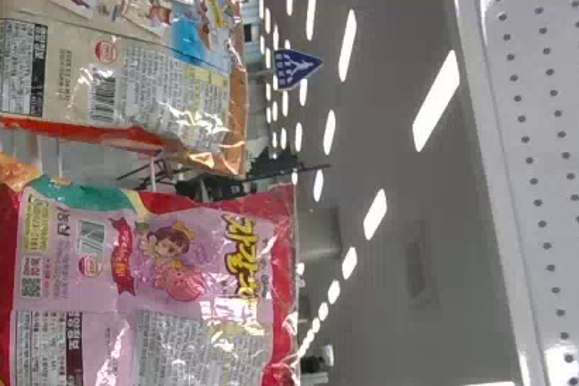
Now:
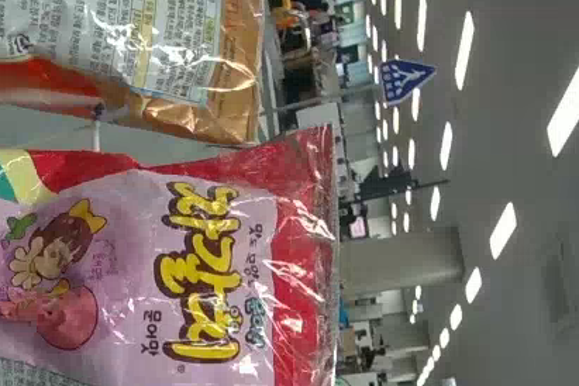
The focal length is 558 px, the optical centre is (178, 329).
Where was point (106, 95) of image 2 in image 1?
[166, 145]
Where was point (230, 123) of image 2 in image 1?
[231, 164]
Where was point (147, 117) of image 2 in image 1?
[188, 159]
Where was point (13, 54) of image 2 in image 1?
[125, 125]
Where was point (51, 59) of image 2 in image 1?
[143, 127]
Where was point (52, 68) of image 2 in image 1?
[141, 131]
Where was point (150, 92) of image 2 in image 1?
[192, 147]
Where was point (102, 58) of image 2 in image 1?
[171, 129]
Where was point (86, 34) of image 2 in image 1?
[165, 117]
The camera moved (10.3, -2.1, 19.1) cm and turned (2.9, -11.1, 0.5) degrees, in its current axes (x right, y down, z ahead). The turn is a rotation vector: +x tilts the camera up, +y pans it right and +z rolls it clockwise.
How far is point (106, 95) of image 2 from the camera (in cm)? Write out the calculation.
Same point in image 1: (166, 145)
Lens distortion: small
Without the rotation = (166, 145) rotated by (-2.9, 11.1, -0.5) degrees = (273, 173)
Parallax in x = 273 − 106 = 167 px
Pixels from centre = 273 − 178 = 95 px
Depth = (focal length × move right − pixels from centre × move ahead) ÷ parallax = (558 × 10.3 − 95 × 19.1) ÷ 167 = (5747.4 − 1814.5) ÷ 167 = 3932.9 ÷ 167 = 23.6 cm
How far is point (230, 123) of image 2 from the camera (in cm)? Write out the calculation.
Same point in image 1: (231, 164)
Lens distortion: small
Without the rotation = (231, 164) rotated by (-2.9, 11.1, -0.5) degrees = (341, 188)
Parallax in x = 341 − 230 = 111 px
Pixels from centre = 341 − 178 = 163 px
Depth = (focal length × move right − pixels from centre × move ahead) ÷ parallax = (558 × 10.3 − 163 × 19.1) ÷ 111 = (5747.4 − 3113.3) ÷ 111 = 2634.1 ÷ 111 = 23.7 cm
